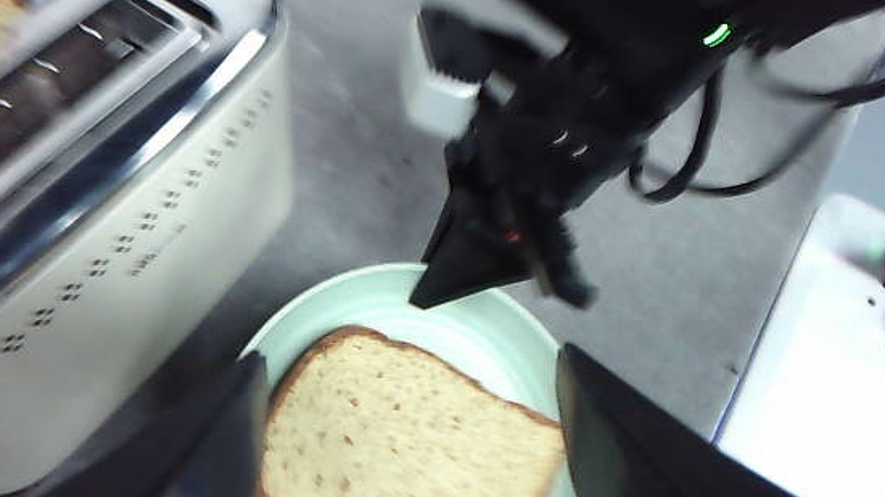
[request] If the toaster slid straight toward the gripper, which way would it move across this image, right or left? Return JSON.
[reply] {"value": "right"}
[request] Would the toaster survive a crop that discards the left half of the image? Return JSON.
[reply] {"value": "no"}
